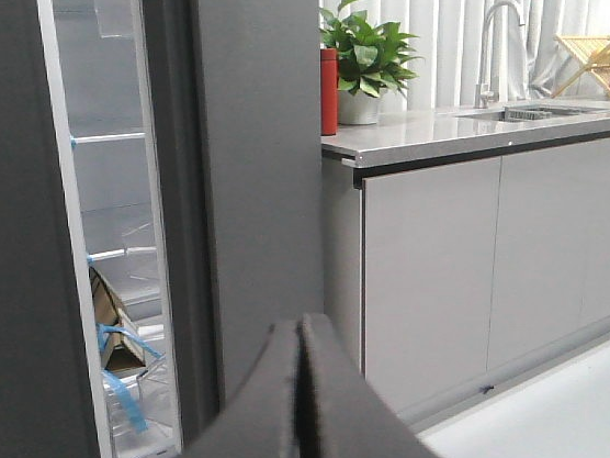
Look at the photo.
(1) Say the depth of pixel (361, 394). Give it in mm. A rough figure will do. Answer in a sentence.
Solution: Its depth is about 83 millimeters.
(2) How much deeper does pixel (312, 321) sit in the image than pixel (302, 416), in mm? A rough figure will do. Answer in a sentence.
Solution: Pixel (312, 321) is farther by 21 millimeters.
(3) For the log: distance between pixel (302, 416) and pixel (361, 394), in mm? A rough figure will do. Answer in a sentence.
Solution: It comes to 13 millimeters.
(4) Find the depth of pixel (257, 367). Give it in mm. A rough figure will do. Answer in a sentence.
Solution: Its depth is about 90 millimeters.
